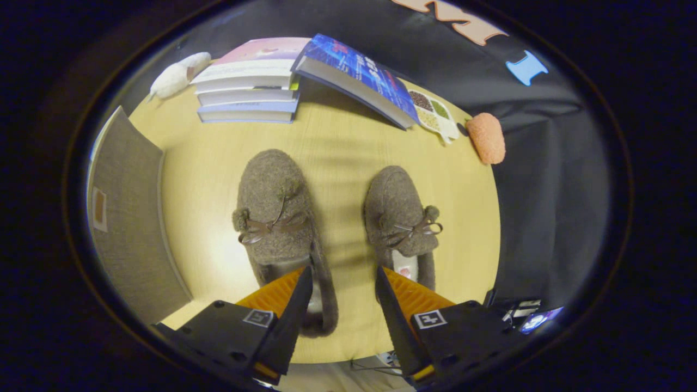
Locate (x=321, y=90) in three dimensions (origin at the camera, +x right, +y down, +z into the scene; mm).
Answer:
(-62, -257, 285)

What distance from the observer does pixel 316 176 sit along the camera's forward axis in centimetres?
24.0

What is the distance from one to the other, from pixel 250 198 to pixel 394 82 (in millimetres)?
362

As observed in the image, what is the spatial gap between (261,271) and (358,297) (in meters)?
0.147

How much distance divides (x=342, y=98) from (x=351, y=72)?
0.409 feet

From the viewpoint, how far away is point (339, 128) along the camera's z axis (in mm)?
275

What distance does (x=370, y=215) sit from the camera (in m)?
0.225

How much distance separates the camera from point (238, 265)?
17.4 centimetres

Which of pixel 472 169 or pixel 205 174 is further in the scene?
pixel 472 169

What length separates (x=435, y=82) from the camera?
0.481 meters

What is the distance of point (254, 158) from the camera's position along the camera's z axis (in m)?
0.166

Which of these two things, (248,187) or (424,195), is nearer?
(248,187)

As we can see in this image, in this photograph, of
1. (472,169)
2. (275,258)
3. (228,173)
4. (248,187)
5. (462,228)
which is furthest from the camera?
(472,169)

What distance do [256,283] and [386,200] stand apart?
20.1 centimetres

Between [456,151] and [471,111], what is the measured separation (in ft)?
1.468

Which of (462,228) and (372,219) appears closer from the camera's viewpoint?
(372,219)

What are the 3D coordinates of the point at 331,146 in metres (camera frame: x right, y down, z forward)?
(-0.032, -0.099, 0.260)

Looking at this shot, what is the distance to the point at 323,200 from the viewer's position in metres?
0.236

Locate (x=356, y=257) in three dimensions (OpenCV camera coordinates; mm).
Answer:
(6, 86, 234)

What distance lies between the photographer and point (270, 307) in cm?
7.6

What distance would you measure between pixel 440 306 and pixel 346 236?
170mm

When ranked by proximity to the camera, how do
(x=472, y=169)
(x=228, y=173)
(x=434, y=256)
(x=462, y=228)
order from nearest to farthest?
(x=228, y=173) → (x=434, y=256) → (x=462, y=228) → (x=472, y=169)

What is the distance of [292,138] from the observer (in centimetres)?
24.0
